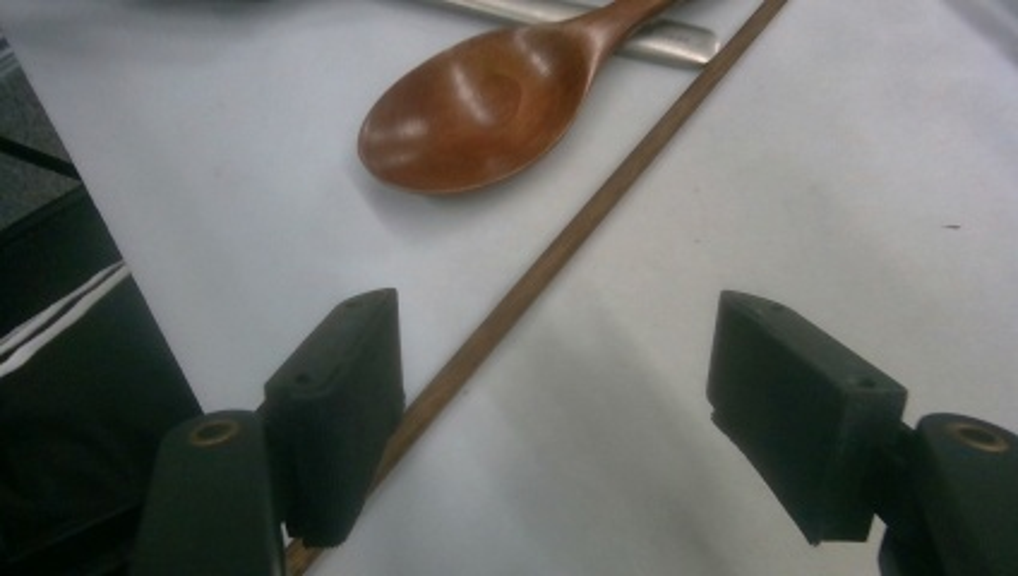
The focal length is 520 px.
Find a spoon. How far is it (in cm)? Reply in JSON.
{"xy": [469, 118], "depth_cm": 13.1}
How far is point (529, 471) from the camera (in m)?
0.130
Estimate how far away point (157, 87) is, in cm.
15.9
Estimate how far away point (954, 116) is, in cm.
14.4
